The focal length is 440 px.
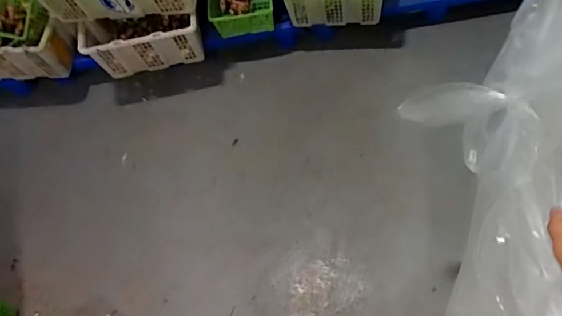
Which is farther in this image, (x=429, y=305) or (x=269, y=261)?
(x=269, y=261)

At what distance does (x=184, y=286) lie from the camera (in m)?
1.343

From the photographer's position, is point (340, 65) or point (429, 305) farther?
point (340, 65)

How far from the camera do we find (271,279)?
4.127ft

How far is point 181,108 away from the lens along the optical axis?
168.1 centimetres

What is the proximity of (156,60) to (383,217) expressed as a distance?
911mm

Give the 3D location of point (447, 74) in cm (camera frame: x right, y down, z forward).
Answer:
(63.5, -31.7, 160.1)

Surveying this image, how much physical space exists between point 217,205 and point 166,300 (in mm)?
332

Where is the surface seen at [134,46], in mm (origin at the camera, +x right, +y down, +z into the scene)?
(-450, -349, 1470)

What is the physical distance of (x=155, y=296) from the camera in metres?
1.343

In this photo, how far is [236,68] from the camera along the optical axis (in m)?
1.649

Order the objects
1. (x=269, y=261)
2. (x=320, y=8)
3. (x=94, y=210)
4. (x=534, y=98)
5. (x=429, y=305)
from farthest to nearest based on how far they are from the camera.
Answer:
(x=94, y=210) > (x=320, y=8) > (x=269, y=261) > (x=429, y=305) > (x=534, y=98)

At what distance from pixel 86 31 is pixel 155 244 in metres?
0.723

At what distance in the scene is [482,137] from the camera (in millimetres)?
615

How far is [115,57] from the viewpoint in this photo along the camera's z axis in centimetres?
150.2

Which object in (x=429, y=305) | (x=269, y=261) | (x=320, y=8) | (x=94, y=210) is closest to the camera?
(x=429, y=305)

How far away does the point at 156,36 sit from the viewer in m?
1.429

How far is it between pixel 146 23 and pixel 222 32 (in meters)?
0.276

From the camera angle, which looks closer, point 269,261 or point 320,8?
point 269,261

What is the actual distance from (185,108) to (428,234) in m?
0.975

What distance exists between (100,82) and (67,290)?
75.4 centimetres

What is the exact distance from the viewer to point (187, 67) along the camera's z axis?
165.8 cm

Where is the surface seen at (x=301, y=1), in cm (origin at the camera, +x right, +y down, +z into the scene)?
(7.0, -50.2, 143.0)
